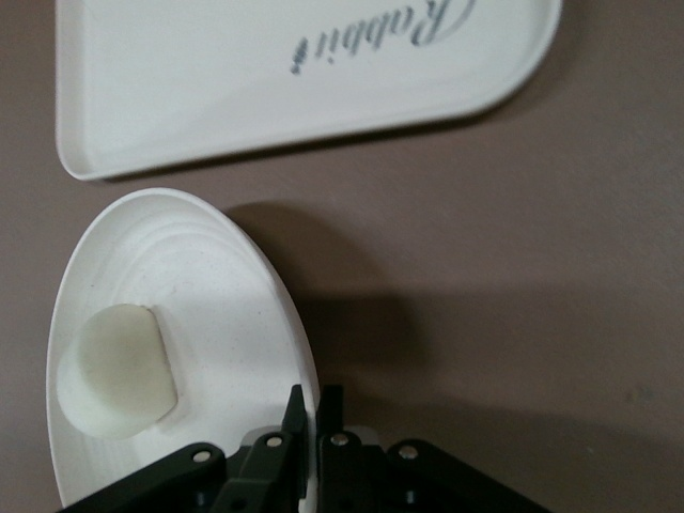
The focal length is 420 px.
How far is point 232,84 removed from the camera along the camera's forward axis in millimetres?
214

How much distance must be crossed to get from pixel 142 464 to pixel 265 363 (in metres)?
0.108

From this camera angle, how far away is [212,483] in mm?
105

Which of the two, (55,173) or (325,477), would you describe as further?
(55,173)

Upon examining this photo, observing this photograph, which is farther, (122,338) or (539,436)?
(122,338)

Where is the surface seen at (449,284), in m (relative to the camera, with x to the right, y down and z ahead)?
(0.042, 0.011, 0.166)

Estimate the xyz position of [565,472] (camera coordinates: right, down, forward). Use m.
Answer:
(0.079, 0.076, 0.146)

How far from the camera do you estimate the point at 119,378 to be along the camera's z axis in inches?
7.36

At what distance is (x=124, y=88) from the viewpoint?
0.860ft

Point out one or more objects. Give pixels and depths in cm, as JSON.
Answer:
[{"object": "plate", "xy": [193, 298], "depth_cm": 20.2}]

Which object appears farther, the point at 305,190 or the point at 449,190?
the point at 305,190

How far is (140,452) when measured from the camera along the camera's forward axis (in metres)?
0.224

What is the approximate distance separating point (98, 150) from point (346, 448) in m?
0.265

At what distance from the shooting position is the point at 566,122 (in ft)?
0.482

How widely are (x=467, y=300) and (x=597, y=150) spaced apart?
0.231 feet

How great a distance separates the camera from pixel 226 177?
0.731 ft

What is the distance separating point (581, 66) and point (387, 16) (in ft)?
0.262

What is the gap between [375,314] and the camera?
7.13 inches
